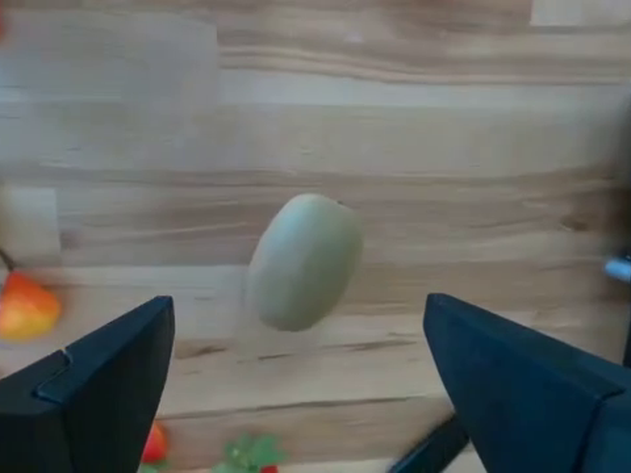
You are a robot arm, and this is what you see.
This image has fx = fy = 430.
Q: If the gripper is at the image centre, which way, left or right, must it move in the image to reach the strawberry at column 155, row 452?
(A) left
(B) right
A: (A) left
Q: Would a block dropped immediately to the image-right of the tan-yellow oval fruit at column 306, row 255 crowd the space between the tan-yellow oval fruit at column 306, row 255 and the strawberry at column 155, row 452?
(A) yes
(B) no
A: (B) no
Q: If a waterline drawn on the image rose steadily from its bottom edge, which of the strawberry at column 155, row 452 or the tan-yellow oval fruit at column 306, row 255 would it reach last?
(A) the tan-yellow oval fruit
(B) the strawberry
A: (A) the tan-yellow oval fruit
